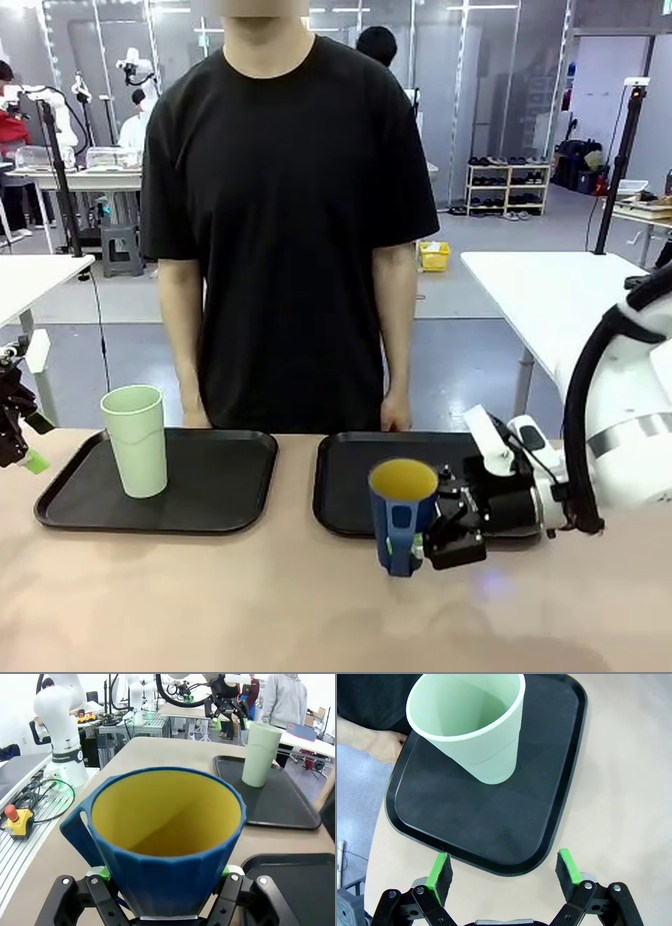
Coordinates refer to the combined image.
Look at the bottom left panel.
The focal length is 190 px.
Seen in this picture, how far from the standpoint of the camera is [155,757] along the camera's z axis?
60.0 cm

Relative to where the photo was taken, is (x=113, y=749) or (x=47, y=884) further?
(x=113, y=749)

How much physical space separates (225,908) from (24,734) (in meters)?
3.275

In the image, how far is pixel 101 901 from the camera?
0.077 metres

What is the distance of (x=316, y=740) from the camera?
1344 mm

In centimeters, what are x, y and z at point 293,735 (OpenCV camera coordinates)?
(105.5, -58.0, 128.1)

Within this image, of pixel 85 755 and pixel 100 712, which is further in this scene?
pixel 85 755

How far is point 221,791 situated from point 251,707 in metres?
3.660

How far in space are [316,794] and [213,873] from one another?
9.774 ft

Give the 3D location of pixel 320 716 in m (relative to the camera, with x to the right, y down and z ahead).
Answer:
(3.142, -1.812, 2.655)

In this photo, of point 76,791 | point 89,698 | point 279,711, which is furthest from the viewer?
point 89,698

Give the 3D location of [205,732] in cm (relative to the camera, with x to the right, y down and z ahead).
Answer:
(73.5, -140.3, 353.3)

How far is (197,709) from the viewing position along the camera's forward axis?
1.764 m

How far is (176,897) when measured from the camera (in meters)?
0.075

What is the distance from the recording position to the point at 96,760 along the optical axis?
220.1 cm

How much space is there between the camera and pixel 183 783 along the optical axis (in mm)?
118

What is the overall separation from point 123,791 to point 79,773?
2.140 feet

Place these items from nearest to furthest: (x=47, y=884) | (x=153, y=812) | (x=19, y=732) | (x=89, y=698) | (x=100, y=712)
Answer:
(x=153, y=812), (x=47, y=884), (x=100, y=712), (x=19, y=732), (x=89, y=698)

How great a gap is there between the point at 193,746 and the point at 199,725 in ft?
11.553

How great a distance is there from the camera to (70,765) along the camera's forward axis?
631 mm

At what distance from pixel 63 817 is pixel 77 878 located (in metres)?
0.152

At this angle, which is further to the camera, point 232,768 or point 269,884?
point 232,768

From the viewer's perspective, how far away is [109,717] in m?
1.808
